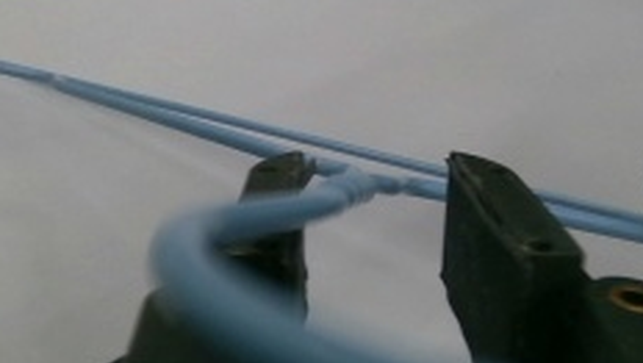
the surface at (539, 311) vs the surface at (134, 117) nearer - The surface at (539, 311)
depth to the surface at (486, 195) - 3.5 inches
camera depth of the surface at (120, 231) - 8.3 inches
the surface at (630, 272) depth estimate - 9.1 inches
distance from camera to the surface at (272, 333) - 2.8 inches
